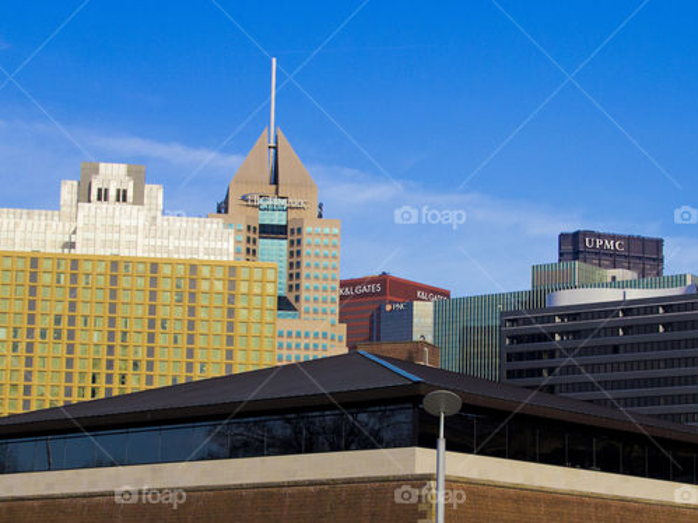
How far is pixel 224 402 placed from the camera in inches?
1878

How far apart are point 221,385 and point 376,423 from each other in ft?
36.7

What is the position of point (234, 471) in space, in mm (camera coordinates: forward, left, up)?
(47190, 3768, -6937)

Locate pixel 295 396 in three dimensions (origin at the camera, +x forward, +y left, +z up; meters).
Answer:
(45.52, 1.69, -4.30)

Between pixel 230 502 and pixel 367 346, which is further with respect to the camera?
pixel 367 346

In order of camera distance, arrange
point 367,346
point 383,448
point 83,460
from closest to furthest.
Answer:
1. point 383,448
2. point 83,460
3. point 367,346

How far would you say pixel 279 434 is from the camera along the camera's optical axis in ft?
153

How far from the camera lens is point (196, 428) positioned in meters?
48.6

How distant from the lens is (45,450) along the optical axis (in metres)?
53.5

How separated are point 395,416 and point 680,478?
14.0 m

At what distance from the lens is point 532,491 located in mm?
44145

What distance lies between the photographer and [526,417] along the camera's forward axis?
46277 mm

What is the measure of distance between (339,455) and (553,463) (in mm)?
7512

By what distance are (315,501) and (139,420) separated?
9077 millimetres

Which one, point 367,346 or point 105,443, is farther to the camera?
point 367,346

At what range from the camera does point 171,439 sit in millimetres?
49239

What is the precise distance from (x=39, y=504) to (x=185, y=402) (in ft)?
22.6

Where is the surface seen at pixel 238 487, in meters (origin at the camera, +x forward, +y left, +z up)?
(46.18, 3.55, -7.29)

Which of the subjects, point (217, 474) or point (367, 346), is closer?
point (217, 474)

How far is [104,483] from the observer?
167 feet

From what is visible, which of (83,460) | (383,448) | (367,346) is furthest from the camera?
(367,346)

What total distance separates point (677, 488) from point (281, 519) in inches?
616

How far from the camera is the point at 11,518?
5251cm
